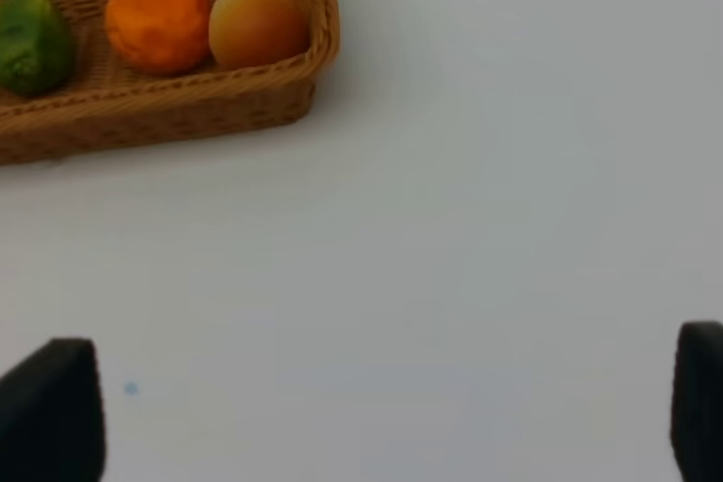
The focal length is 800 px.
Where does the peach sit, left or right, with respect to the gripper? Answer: left
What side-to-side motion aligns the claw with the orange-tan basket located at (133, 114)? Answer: 142 millimetres left
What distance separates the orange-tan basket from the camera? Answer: 499 millimetres
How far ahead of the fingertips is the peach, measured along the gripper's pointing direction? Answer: 415 millimetres
